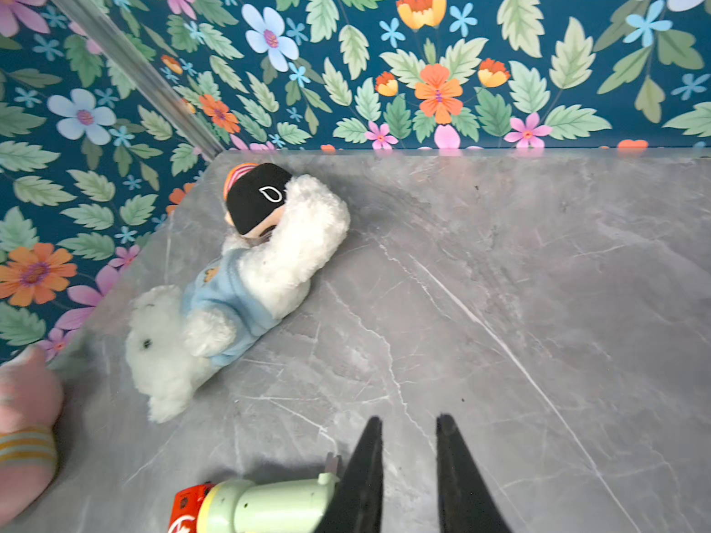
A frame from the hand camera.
[request] Distance of the spot at pixel column 99, row 182 from the lens?
[reply] From the lens, the spot at pixel column 99, row 182 is about 67.0 cm away.
[request] Distance of the spot at pixel column 657, row 264 from the lens?
[reply] From the lens, the spot at pixel column 657, row 264 is about 26.2 cm away.
[request] Distance of the spot at pixel column 111, row 181 from the lens?
[reply] From the lens, the spot at pixel column 111, row 181 is about 68.3 cm away.
[request] Distance of the spot at pixel column 524, row 319 from the lens?
[reply] From the lens, the spot at pixel column 524, row 319 is about 29.5 cm away.
[request] Distance of the spot at pixel column 474, row 18 from the lens?
[reply] From the lens, the spot at pixel column 474, row 18 is about 32.0 cm away.
